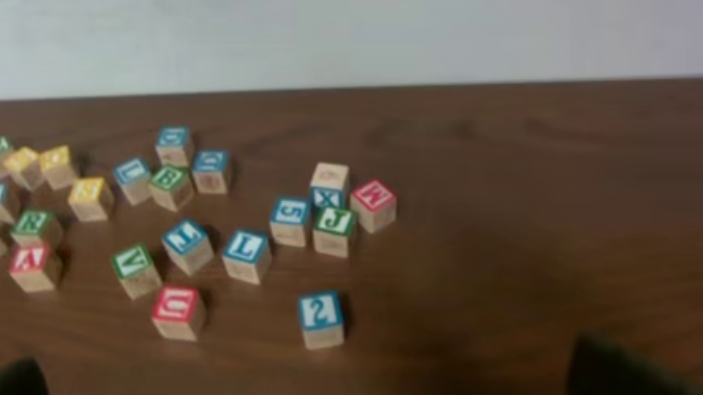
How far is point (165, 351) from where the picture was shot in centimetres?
39.0

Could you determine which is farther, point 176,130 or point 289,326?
point 176,130

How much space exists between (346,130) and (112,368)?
32.9 centimetres

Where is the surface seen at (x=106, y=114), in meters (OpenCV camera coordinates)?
(-0.300, -0.102, 0.599)

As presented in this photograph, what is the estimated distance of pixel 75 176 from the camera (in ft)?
1.68

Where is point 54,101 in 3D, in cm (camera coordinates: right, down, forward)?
(-38.3, -12.4, 62.2)

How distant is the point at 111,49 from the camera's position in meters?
0.58

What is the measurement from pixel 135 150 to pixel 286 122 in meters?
0.17

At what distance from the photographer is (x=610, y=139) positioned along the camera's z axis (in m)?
0.54

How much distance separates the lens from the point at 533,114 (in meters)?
0.57

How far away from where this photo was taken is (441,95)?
23.50 inches

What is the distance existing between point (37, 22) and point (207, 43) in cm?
20.0

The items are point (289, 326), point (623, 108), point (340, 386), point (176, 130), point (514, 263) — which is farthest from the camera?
point (623, 108)

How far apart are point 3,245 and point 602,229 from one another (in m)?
0.55

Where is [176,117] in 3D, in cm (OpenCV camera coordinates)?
(-20.8, -9.4, 58.8)

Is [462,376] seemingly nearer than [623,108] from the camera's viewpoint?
Yes

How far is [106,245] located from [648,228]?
483 mm

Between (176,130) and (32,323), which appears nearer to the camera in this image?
(32,323)

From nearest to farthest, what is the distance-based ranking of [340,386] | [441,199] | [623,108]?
[340,386] → [441,199] → [623,108]

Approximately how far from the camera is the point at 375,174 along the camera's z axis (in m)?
0.52

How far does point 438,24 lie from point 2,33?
50.2 cm

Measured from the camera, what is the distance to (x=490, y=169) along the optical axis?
51.6 centimetres

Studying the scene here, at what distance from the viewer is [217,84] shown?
61.3 centimetres
